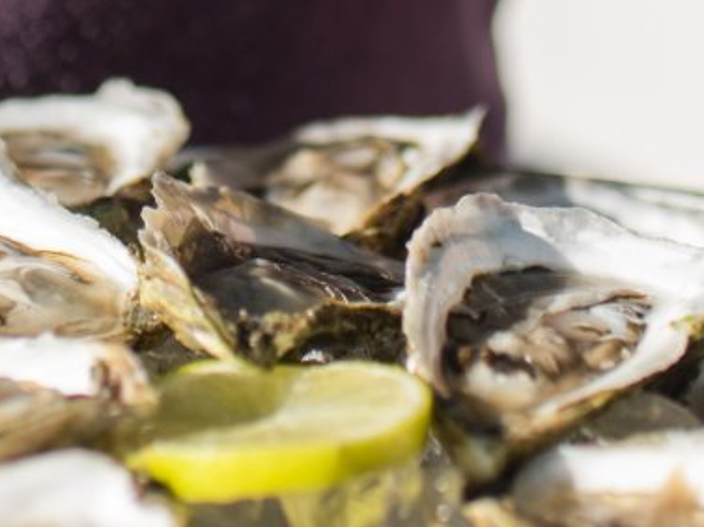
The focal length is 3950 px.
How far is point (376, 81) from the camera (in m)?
0.939
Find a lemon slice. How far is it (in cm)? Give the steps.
Position in the image: (279, 427)
Edge pixels: (127, 453), (428, 410)
Apparent size = sqrt((428 - 127)**2 + (453 - 410)**2) = 304 px
Real size ~ 5.3 cm
Distance = focal length * real size / apparent size = 3950 * 5.3 / 304 = 68.9 cm
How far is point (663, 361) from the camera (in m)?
0.723
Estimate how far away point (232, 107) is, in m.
0.916
